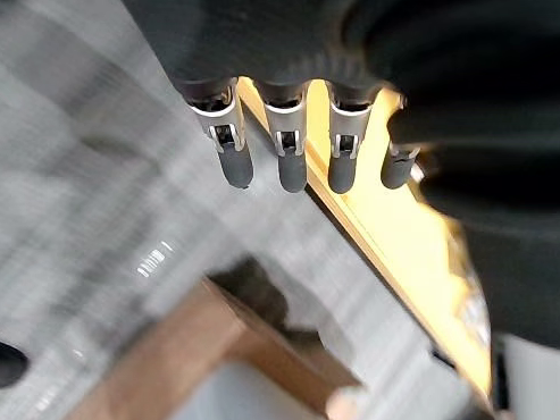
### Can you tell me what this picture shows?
A blurry close-up shows a black robotic hand with four grey-tipped fingers over a yellow-orange object, with a brown box-like object below on a grey surface.

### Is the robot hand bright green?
No, the hand is black with silver and dark grey fingers.

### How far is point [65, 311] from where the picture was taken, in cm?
55.5

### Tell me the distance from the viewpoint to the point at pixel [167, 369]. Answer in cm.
53.0

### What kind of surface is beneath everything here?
A grey, streaky surface

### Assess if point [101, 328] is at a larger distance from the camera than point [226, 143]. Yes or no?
Yes

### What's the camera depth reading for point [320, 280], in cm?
79.4

